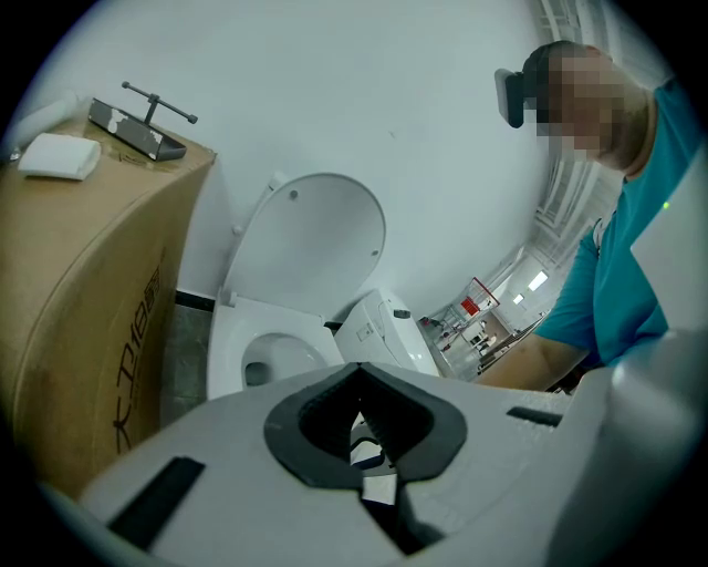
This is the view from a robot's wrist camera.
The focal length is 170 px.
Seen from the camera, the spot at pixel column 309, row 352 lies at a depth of 48 cm.
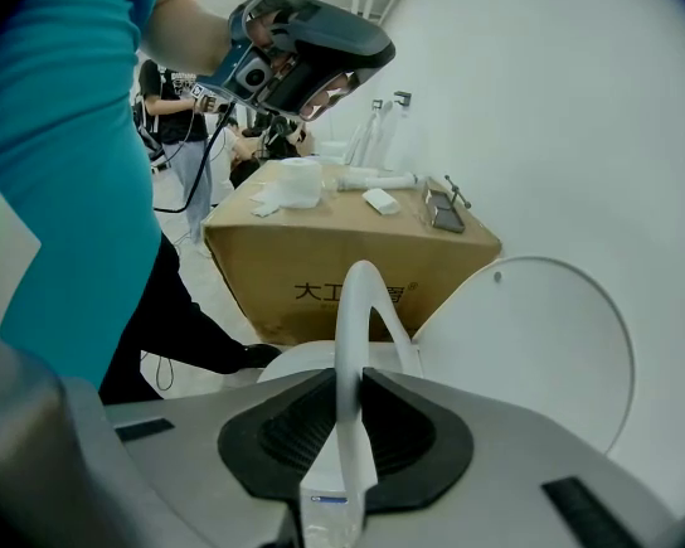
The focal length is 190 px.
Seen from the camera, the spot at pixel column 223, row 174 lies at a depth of 159 cm.
